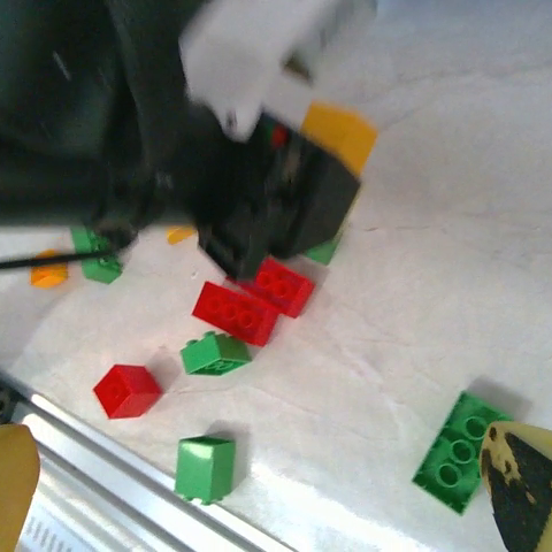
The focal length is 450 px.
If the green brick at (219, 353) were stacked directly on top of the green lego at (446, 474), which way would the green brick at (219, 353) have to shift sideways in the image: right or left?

right

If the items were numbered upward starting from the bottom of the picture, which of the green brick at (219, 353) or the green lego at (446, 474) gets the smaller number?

the green lego

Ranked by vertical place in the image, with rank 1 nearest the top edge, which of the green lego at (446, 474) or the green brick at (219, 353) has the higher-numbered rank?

the green lego

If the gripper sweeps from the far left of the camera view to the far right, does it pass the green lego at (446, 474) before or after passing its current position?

after

